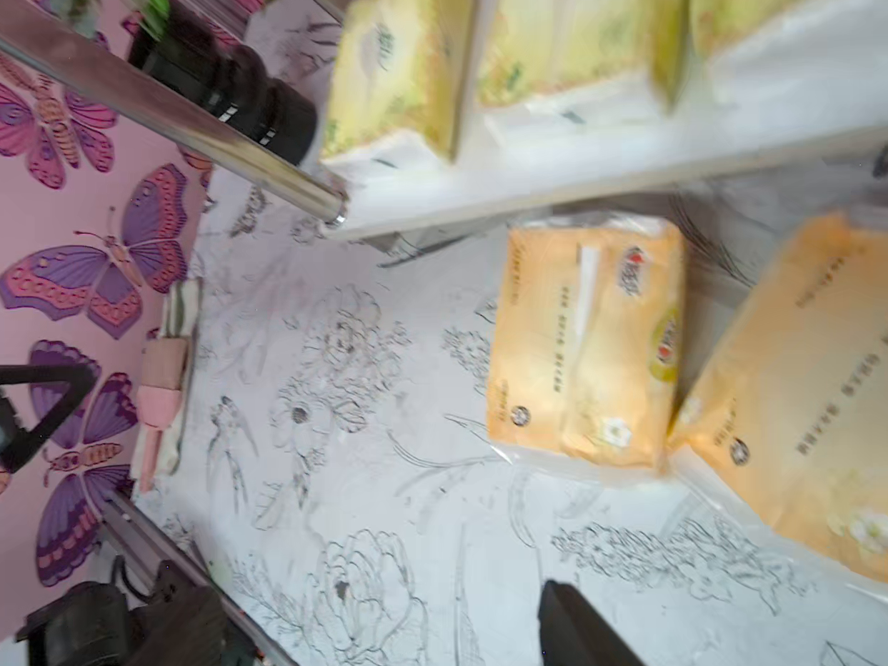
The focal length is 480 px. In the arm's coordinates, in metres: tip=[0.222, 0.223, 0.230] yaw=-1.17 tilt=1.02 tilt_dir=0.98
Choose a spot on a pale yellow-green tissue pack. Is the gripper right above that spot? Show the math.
Pale yellow-green tissue pack: at (404, 39)
Going straight down, the gripper lands at: (668, 559)
Gap right in the picture ~ -0.075 m
Gap up in the picture ~ 0.287 m
Picture right, in the arm's axes = (cos(yaw), sin(yaw)) = (cos(-1.17), sin(-1.17)) = (0.390, -0.921)
Picture up, in the arm's axes = (-sin(yaw), cos(yaw)) = (0.921, 0.390)
Move = gap right * picture right + gap up * picture up = -0.075 * (0.390, -0.921) + 0.287 * (0.921, 0.390) = (0.235, 0.181) m
New position = tip + move = (0.222, 0.223) + (0.235, 0.181) = (0.457, 0.404) m
Length of the move = sqrt(0.235**2 + 0.181**2) = 0.297 m
Lined up (within 0.02 m)? 0.297 >= 0.02, so no
